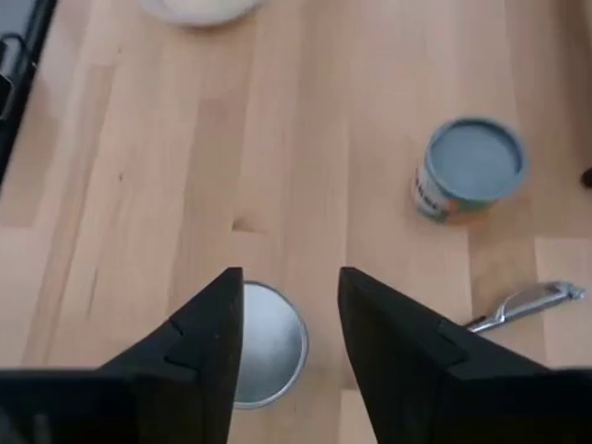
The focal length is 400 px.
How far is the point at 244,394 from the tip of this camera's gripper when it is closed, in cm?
12.5

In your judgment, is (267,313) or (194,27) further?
(194,27)

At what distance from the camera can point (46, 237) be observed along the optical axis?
341 mm

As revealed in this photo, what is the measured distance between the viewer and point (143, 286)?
324mm

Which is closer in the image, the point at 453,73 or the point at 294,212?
the point at 294,212

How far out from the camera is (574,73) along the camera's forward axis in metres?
0.37

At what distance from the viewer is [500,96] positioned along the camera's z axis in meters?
0.37

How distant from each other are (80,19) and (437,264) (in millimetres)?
442

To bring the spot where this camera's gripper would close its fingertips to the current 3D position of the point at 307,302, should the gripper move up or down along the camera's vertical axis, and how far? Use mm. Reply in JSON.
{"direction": "down", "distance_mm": 44}

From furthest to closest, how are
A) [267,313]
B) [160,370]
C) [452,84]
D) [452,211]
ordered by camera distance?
[452,84] > [452,211] > [267,313] > [160,370]

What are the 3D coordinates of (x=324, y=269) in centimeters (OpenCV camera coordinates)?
(2.2, 3.8, 32.4)

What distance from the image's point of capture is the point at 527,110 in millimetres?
361

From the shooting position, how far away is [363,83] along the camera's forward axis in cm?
37.7

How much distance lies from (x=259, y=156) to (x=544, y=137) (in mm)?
238

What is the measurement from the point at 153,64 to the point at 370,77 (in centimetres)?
21.5

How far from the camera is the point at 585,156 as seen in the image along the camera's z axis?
13.63 inches

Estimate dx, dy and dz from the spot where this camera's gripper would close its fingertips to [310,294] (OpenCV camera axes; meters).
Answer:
(0.012, 0.038, 0.209)

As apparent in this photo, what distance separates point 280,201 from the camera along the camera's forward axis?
34.4 cm

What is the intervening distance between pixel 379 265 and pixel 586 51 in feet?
0.88

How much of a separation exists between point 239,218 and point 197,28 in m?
0.21

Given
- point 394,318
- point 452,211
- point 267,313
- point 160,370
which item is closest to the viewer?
point 160,370

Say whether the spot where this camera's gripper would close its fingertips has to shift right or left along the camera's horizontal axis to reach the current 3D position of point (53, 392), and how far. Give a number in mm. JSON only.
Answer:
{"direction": "left", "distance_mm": 19}

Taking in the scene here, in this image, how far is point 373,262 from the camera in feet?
1.07

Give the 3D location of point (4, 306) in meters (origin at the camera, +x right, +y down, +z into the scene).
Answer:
(-0.255, 0.074, 0.323)

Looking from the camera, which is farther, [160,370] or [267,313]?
[267,313]

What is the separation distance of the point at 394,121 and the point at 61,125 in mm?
320

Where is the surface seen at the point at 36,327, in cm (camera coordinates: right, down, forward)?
(-22.0, 9.0, 31.6)
